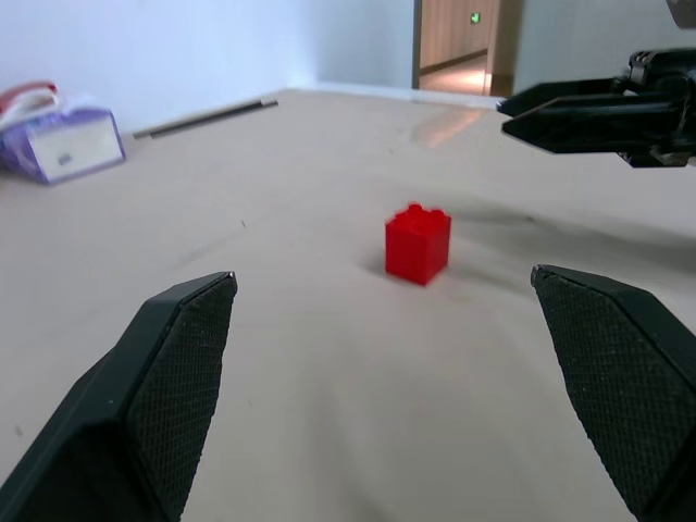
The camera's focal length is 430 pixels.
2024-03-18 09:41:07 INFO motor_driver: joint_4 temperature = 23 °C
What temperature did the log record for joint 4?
The log recorded 23 °C for joint 4.

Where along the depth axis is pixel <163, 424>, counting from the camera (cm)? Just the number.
6.5

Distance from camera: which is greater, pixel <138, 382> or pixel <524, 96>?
pixel <524, 96>

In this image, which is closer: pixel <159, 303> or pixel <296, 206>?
pixel <159, 303>

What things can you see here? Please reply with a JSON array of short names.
["red toy brick", "black gripper fingers", "second black gripper", "purple and white package", "thin dark rod", "pale tabletop", "open doorway", "green lit sign"]

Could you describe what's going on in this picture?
Two dark gripper fingers with textured inner faces frame a pale tabletop, with a small red toy brick standing between and beyond them. Another black gripper reaches in from the upper right, and a purple and white package and a thin dark rod lie toward the back left. Behind the table are plain pale walls and an open doorway leading to a lit area.

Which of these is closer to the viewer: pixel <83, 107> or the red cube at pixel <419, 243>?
red cube at pixel <419, 243>

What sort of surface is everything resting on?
A pale, smooth tabletop

